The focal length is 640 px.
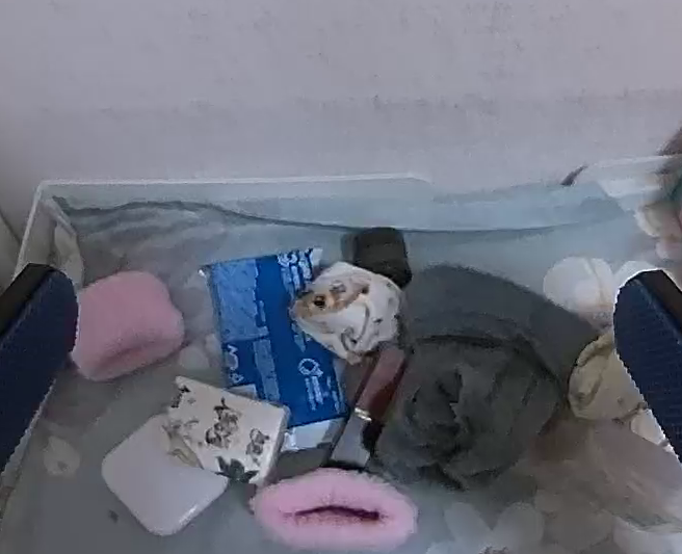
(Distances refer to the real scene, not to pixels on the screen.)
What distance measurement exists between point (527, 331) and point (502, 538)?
0.126 m

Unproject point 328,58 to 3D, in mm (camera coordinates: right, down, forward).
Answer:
(-7, -119, 337)

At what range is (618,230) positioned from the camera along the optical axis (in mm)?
459

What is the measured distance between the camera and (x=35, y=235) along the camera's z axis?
0.419 metres

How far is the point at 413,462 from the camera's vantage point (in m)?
0.337

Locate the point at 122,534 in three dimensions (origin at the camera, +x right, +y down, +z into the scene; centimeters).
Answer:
(-12.7, 16.2, 35.0)

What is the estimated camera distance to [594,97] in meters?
0.382

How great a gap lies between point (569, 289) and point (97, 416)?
0.326 meters

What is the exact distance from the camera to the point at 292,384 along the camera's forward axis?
1.272ft

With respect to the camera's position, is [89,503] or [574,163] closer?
[89,503]

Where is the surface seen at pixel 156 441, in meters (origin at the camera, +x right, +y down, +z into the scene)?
(-0.110, 0.105, 0.377)

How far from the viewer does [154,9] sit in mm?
300

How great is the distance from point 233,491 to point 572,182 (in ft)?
1.043

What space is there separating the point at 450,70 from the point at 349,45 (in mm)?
63

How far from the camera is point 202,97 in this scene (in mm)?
352

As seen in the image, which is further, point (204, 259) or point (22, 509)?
point (204, 259)

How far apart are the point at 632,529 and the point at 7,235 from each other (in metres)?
0.462

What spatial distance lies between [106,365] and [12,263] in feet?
0.456

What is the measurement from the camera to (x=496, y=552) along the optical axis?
0.341 m

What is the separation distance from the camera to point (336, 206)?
437 millimetres
